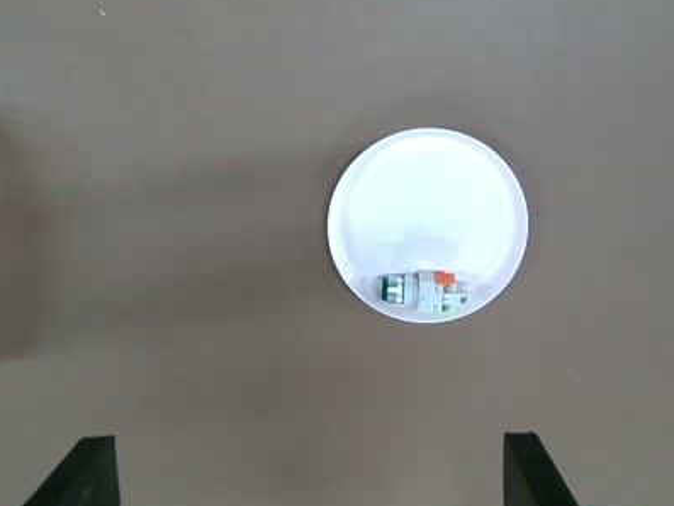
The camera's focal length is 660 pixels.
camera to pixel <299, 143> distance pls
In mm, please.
610mm
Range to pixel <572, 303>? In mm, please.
634mm
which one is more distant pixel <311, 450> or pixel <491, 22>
pixel <311, 450>
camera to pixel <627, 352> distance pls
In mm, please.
644mm
